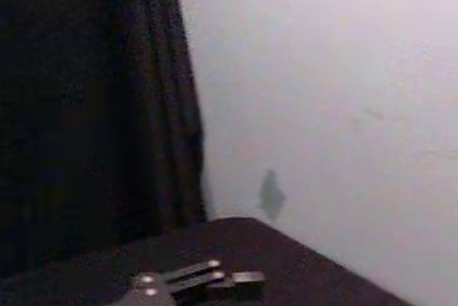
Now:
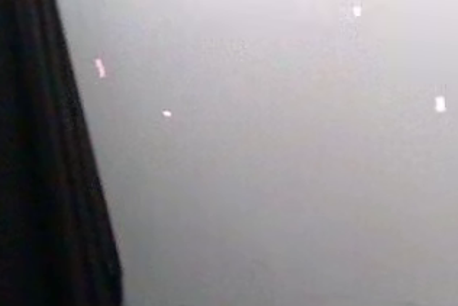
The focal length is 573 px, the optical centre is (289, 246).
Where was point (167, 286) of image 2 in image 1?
[252, 145]
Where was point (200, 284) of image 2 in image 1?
[292, 142]
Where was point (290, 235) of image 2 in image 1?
[415, 71]
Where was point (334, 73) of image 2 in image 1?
out of view
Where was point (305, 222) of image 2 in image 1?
[439, 51]
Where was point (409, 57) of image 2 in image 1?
out of view
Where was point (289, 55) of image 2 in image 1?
out of view
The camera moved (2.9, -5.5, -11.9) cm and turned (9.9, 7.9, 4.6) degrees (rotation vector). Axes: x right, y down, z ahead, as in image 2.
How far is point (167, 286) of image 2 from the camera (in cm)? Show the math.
Match in image 1: (252, 145)
Lens distortion: small
Corrected for the turn = (252, 145) rotated by (-9.9, -7.9, -4.6) degrees = (168, 251)
Parallax in y = 251 - 286 = -35 px
Pixels from centre = 251 - 246 = 5 px
Depth = (focal length * move down - pixels from centre * move ahead) / parallax = (573 * (-5.5) - 5 * (-11.9)) / (-35) = (-3151.5 - (-59.5)) / (-35) = -3092 / (-35) = 88.3 cm
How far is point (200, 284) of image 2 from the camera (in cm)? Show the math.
Match in image 1: (292, 142)
Lens distortion: small
Corrected for the turn = (292, 142) rotated by (-9.9, -7.9, -4.6) degrees = (209, 245)
Parallax in y = 245 - 284 = -39 px
Pixels from centre = 245 - 246 = -1 px
Depth = (focal length * move down - pixels from centre * move ahead) / parallax = (573 * (-5.5) - (-1) * (-11.9)) / (-39) = (-3151.5 - 11.9) / (-39) = -3163.4 / (-39) = 81.1 cm
